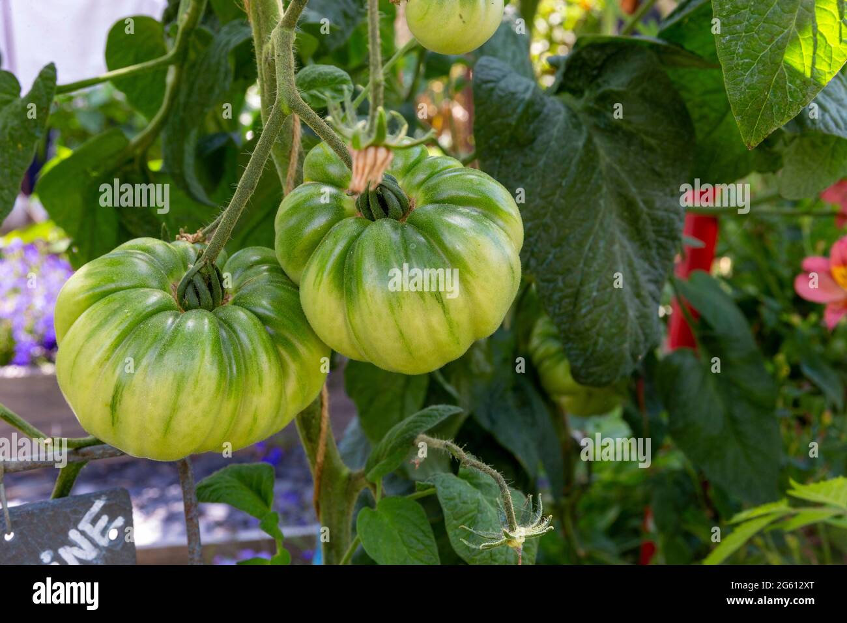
With the gripper opened to 4.1 centimeters, will the large dark green leaf at column 593, row 193 fit between the fingers?
no
Tell me if the green tomato at column 182, row 352 would slide into a 10 centimeters opening without touching the sides.
yes
How wide is the tomato stem at column 477, row 467, so I know how far to open the claw? Reply in plain English.
From the image, the width of the tomato stem at column 477, row 467 is estimated at 0.3 centimeters.
How far is the green tomato at column 182, row 352 from me, looking through this camera? Reply in plain English.
By my estimate, the green tomato at column 182, row 352 is 36.3 centimeters from the camera.
